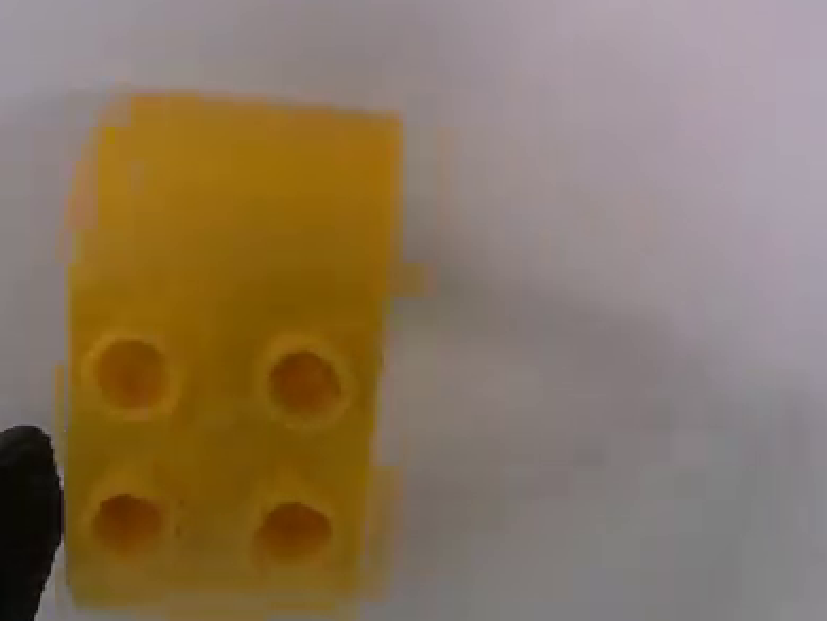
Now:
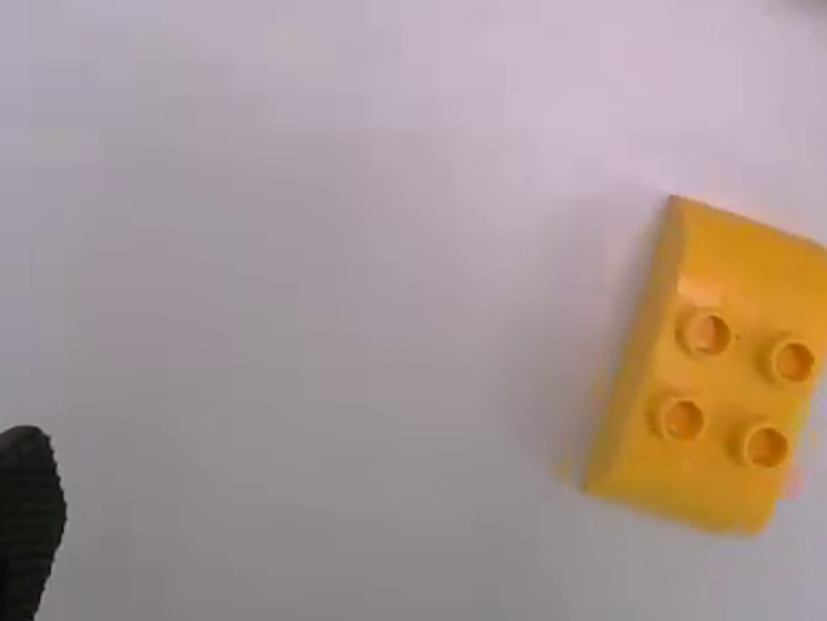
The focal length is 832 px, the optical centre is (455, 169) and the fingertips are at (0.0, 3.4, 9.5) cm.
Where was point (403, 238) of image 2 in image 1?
out of view
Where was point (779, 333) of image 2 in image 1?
[259, 343]
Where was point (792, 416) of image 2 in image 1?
[322, 475]
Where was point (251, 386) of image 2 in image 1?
out of view
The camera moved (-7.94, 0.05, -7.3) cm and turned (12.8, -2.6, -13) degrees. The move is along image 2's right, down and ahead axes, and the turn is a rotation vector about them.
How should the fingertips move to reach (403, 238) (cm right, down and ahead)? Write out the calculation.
Match in image 1: out of view, so can't triangulate
Estimated depth ≈ 17.0 cm
Right of the camera = (x − centre x) × depth ÷ focal length = (403 − 455) × 17.0 ÷ 832 = -1.1 cm
Down from the camera = (y − centre y) × depth ÷ focal length = (238 − 169) × 17.0 ÷ 832 = 1.4 cm
From the fingertips = (right, down, depth) − fingertips = (-1.1, 1.4, 17.0) − (0.0, 3.4, 9.5) = (-1.1, -2.0, 7.5) cm
Would closing now pinch that exact spot? no
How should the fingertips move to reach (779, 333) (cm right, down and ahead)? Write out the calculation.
Match in image 1: (259, 343)
Lens distortion: small
With the camera's turn undone = (259, 343) rotated by (-12.8, 2.6, 13) degrees = (228, 496)
Parallax in x = 228 − 779 = -551 px
Pixels from centre = 228 − 455 = -227 px
Depth = (focal length × move right − pixels from centre × move ahead) ÷ parallax = (832 × (-7.94) − (-227) × (-7.3)) ÷ (-551) = (-6606.08 − 1657.1) ÷ (-551) = -8263.18 ÷ (-551) = 15.0 cm
Right of the camera = (x − centre x) × depth ÷ focal length = (779 − 455) × 15.0 ÷ 832 = 5.8 cm
Down from the camera = (y − centre y) × depth ÷ focal length = (333 − 169) × 15.0 ÷ 832 = 3.0 cm
From the fingertips = (right, down, depth) − fingertips = (5.8, 3.0, 15.0) − (0.0, 3.4, 9.5) = (5.8, -0.4, 5.5) cm
Would closing now pinch that exact spot? no
